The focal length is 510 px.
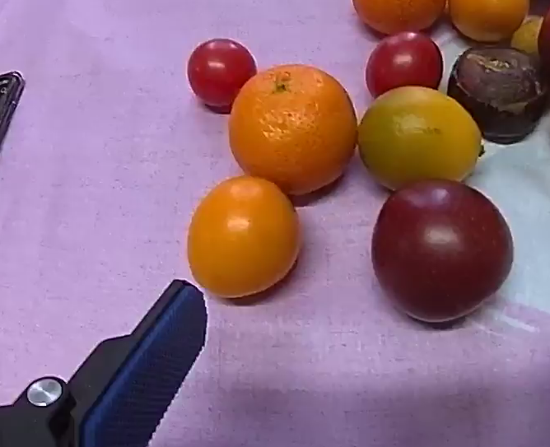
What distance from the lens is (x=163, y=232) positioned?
0.188 metres

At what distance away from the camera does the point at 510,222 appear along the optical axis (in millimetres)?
162

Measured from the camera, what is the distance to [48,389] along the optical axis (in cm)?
7.9

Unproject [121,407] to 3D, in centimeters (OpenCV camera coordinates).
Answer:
(-2.8, 3.2, 8.1)

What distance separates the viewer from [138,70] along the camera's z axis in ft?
0.769

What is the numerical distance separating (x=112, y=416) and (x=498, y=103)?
0.522 feet

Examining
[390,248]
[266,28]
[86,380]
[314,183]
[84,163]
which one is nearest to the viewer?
[86,380]

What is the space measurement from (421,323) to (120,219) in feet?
0.388

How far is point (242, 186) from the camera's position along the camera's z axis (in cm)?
15.7

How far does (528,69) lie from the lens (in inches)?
6.67

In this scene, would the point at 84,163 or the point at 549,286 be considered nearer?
the point at 549,286

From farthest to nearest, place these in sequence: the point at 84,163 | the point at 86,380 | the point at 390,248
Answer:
1. the point at 84,163
2. the point at 390,248
3. the point at 86,380

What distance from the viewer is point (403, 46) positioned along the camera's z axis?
7.04 inches

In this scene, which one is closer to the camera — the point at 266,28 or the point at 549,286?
the point at 549,286

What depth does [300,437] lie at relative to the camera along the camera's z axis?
0.144m

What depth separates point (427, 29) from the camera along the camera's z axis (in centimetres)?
21.5

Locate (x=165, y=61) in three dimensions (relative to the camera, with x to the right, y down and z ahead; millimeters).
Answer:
(-56, -75, 234)

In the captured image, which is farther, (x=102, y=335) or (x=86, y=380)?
(x=102, y=335)

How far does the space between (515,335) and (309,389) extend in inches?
2.61

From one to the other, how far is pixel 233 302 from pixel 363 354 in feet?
0.152

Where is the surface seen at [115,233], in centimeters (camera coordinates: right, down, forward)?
(-6.3, 0.5, 19.2)

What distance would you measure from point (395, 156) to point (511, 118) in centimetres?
5.2

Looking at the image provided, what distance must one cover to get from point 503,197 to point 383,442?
0.095 meters
